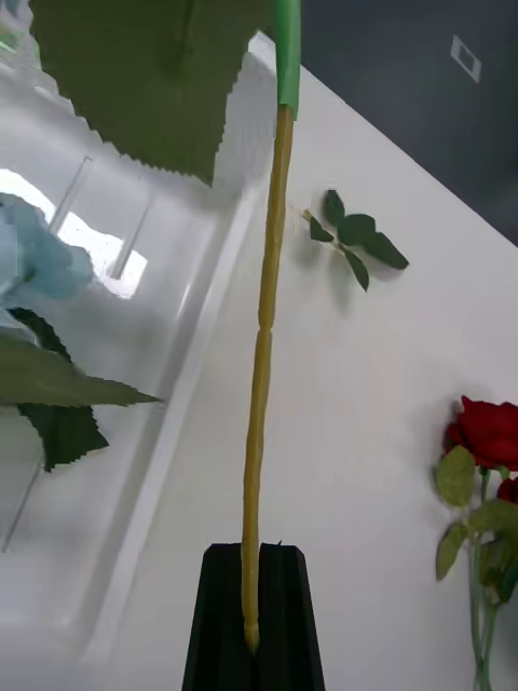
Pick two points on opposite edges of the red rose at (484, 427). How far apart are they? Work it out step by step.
True size ~ 6.3 cm
Edge pixels: (479, 464), (488, 403)
Apparent size = sqrt((488 - 479)**2 + (464 - 403)**2) = 62 px
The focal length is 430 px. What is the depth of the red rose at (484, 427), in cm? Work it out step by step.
Distance from the camera = focal length * true size / apparent size = 430 * 6.3 / 62 = 43.7 cm
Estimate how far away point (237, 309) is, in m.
0.350
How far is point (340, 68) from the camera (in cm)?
167.3
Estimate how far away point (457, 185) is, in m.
1.948
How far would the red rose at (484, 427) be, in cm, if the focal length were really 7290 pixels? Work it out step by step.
Distance from the camera = focal length * true size / apparent size = 7290 * 6.3 / 62 = 740.8 cm
